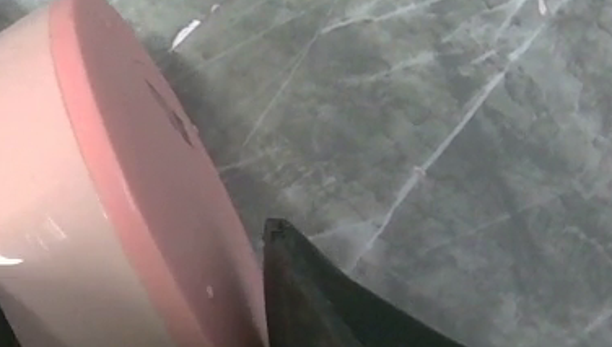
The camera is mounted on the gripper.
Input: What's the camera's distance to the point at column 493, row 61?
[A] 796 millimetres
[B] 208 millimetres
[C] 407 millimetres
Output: B
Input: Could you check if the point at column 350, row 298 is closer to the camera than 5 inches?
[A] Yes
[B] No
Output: A
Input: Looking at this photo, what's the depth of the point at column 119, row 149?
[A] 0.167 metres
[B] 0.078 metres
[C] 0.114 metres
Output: C
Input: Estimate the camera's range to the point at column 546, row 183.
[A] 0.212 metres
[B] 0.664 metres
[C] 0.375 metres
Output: A
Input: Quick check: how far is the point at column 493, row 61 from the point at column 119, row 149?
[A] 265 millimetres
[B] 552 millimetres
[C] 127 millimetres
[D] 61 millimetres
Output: C
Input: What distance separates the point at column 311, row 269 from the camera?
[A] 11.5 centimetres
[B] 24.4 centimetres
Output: A
